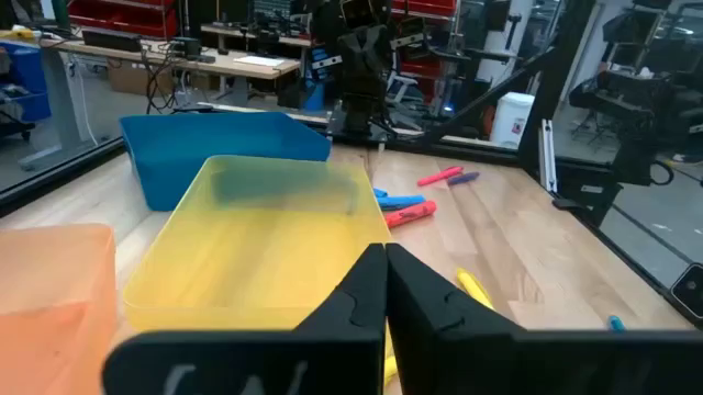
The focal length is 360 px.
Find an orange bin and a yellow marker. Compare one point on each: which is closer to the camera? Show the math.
Orange bin: pixel (57, 268), depth ≈ 26.9 cm
Yellow marker: pixel (472, 281), depth ≈ 36.3 cm
Compare the depths: 26.9 < 36.3
Closer to the camera: orange bin
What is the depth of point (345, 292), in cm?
7.3
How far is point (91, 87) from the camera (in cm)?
393.6
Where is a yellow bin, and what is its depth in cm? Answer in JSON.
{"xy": [271, 228], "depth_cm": 41.7}
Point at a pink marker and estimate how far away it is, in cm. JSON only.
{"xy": [455, 170], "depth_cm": 65.9}
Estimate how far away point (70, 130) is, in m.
2.509
